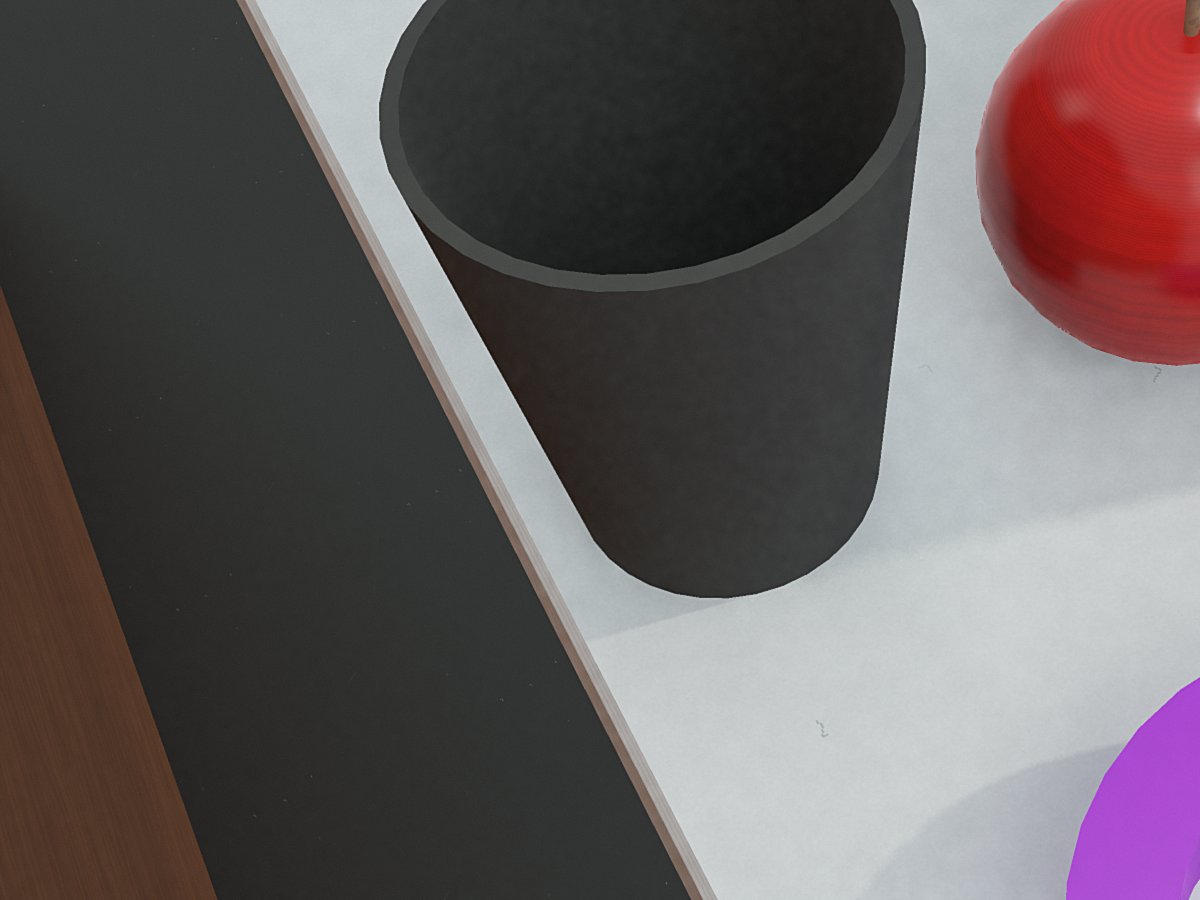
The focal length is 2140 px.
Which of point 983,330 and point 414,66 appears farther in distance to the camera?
point 983,330

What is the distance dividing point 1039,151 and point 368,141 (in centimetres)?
16.1

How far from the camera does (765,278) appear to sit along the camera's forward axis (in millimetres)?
296

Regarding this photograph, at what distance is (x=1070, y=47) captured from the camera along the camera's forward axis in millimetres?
363

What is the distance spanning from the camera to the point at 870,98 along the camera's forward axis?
33.8 cm

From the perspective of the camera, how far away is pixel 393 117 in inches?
12.57

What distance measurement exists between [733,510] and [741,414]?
0.102ft

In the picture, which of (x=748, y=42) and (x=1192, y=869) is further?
(x=748, y=42)

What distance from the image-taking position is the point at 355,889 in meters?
1.325

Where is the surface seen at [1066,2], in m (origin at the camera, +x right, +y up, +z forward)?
(0.082, 0.079, 0.377)

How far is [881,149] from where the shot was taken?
30.0cm

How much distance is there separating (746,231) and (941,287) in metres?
0.049

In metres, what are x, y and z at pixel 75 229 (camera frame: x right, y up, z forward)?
(-0.413, 0.174, 1.686)

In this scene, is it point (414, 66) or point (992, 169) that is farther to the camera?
point (992, 169)

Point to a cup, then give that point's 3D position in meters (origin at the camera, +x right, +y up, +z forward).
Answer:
[665, 169], at (0.012, 0.049, 0.378)

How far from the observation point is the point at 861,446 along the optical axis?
361mm

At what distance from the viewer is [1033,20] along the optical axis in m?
0.452

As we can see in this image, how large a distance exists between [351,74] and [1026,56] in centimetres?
16.6
